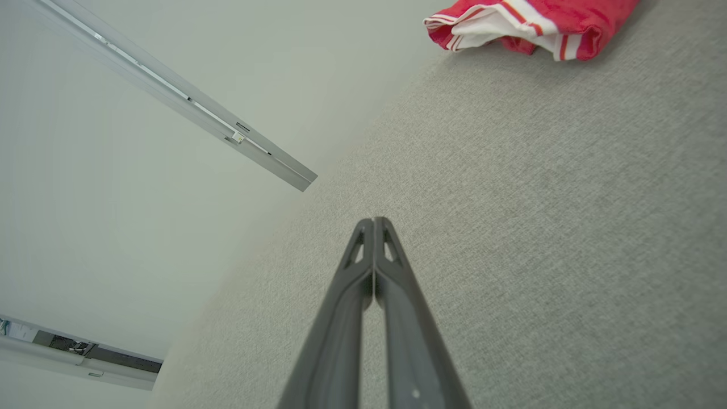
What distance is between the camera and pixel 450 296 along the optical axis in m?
0.175

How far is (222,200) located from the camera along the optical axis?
83.4cm

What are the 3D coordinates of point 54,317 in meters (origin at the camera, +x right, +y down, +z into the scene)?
(-1.114, 0.412, 0.951)

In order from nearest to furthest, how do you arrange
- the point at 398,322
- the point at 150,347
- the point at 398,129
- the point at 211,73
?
the point at 398,322, the point at 398,129, the point at 211,73, the point at 150,347

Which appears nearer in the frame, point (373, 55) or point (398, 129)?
point (398, 129)

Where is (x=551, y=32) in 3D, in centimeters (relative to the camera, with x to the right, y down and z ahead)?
(12.3, -11.1, 17.7)

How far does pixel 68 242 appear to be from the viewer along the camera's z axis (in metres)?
0.817

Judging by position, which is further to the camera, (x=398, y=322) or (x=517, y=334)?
(x=517, y=334)

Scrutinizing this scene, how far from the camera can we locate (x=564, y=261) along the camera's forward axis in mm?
141

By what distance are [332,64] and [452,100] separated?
0.500m

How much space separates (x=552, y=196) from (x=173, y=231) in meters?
0.991

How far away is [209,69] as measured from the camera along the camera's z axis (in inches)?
25.52

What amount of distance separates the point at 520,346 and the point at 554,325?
1.9 cm

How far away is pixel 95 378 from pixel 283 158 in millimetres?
1027

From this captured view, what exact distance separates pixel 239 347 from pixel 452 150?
32.8 cm

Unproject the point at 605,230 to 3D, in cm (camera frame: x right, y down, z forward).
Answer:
(12.0, 1.3, 13.5)

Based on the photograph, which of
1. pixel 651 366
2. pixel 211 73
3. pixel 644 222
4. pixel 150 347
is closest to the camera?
pixel 651 366

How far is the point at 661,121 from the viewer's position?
139mm

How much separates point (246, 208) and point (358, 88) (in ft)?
1.596

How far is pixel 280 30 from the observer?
63.3cm

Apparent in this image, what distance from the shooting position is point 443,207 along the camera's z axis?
0.213m

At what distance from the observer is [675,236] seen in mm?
115

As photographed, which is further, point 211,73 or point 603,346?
point 211,73
